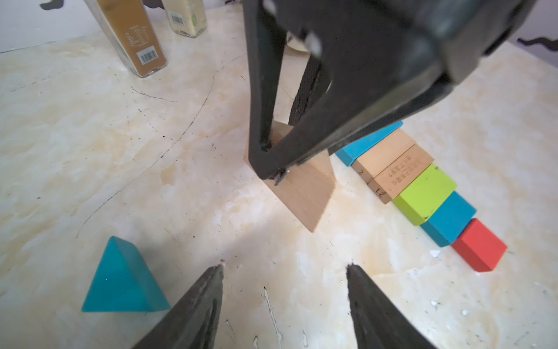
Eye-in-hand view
With respect to the red cube at (477, 245), does a rightward slide of the gripper in the camera image move it away from it or toward it? toward it
To make the bare wooden block at (384, 153) bump the red cube at (477, 245) by a sideways shove, should the shove go leftward or rightward, as the camera sees it? rightward
Is it true that the bare wooden block at (384, 153) is anywhere but the right half of the image? no
